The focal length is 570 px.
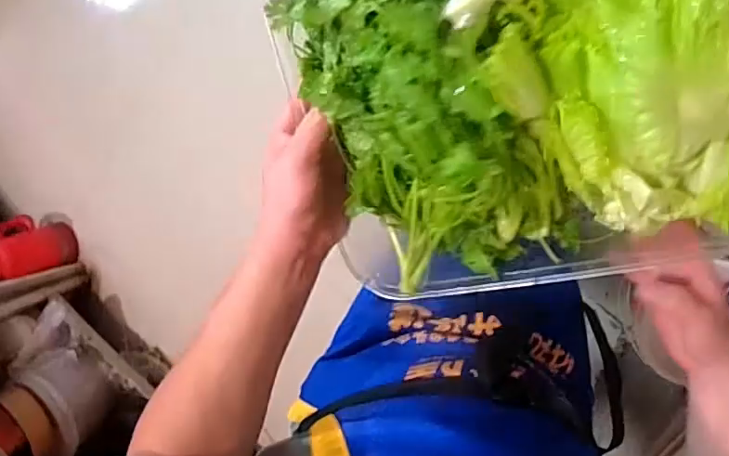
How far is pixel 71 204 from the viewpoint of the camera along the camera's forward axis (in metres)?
1.74

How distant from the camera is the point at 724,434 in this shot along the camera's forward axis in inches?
14.12

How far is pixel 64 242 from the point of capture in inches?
59.88

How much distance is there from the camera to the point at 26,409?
3.906 ft

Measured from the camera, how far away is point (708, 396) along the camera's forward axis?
0.37m

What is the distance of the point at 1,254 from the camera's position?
4.373ft

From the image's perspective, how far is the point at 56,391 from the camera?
1240mm

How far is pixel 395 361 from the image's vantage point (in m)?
0.50

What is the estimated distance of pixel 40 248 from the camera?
55.65 inches
